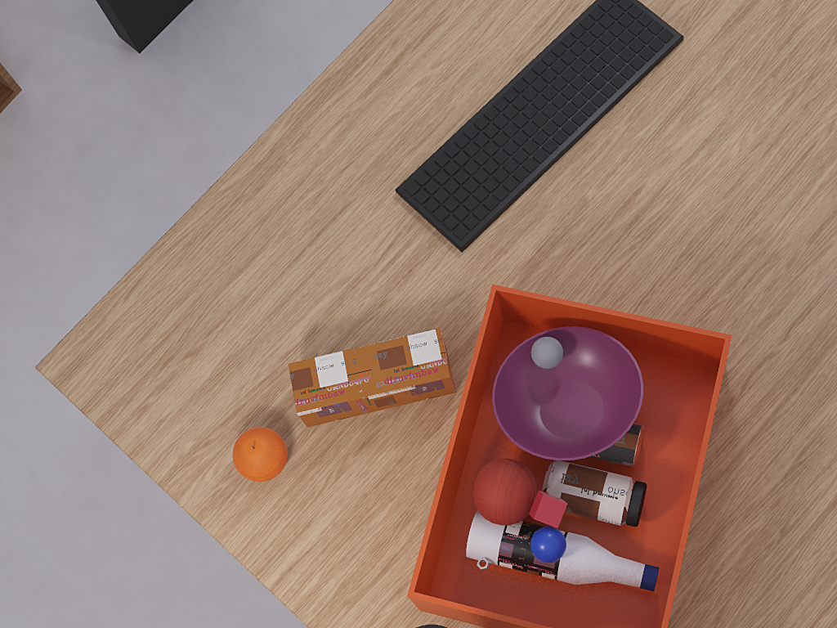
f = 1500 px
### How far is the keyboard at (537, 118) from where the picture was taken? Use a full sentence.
The depth of the keyboard at (537, 118) is 2.06 metres.

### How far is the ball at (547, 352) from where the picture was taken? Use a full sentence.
The depth of the ball at (547, 352) is 1.85 metres.

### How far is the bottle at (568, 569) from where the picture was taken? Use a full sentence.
The depth of the bottle at (568, 569) is 1.81 metres.

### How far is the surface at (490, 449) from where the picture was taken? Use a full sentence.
The depth of the surface at (490, 449) is 1.93 metres.

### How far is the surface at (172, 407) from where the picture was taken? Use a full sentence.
The depth of the surface at (172, 407) is 2.01 metres.

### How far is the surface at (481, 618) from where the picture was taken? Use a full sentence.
The depth of the surface at (481, 618) is 1.77 metres.

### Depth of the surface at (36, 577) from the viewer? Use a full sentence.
The camera is separated from the surface at (36, 577) by 2.90 metres.

